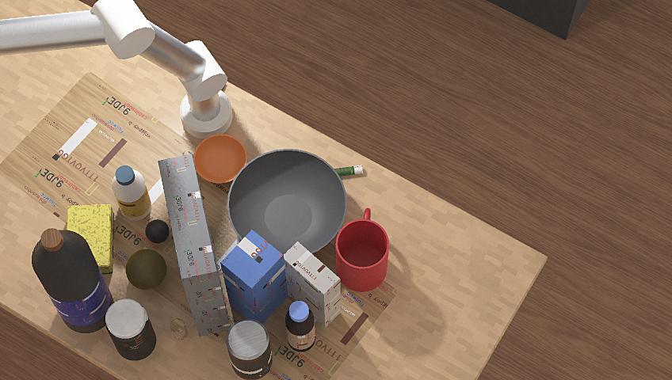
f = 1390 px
spatial distance the ball at [157, 231] to the sponge at [95, 231]: 0.10 m
distance from camera to the sponge at [95, 231]: 2.28 m
camera range to the bottle at [131, 193]: 2.24 m
estimated depth of the box at [193, 245]: 2.02 m
